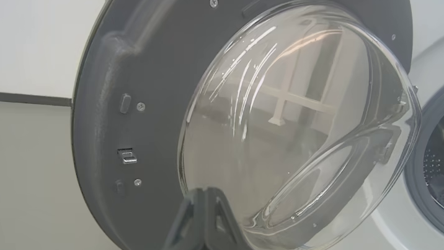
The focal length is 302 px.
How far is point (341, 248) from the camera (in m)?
0.595
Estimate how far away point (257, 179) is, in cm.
28.1
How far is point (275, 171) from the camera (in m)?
0.288
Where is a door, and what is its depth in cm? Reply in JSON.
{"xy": [244, 92], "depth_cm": 27.0}
